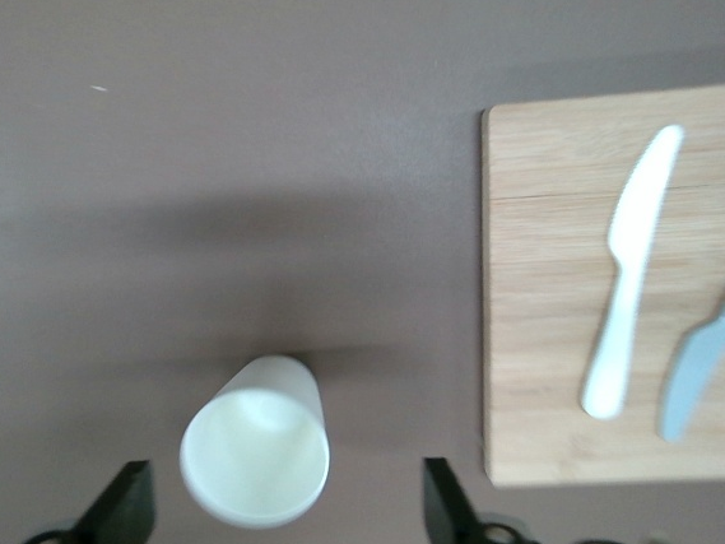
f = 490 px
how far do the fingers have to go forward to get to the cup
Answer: 13.3 cm
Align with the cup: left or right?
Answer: left
